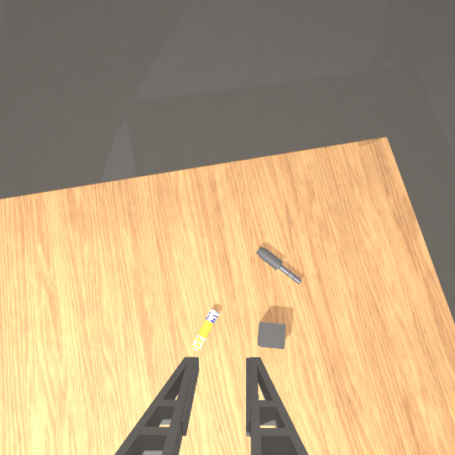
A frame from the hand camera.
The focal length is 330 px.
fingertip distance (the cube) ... 20 centimetres
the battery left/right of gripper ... left
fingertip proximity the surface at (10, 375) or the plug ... the plug
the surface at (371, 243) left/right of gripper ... right
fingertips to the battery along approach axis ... 18 centimetres
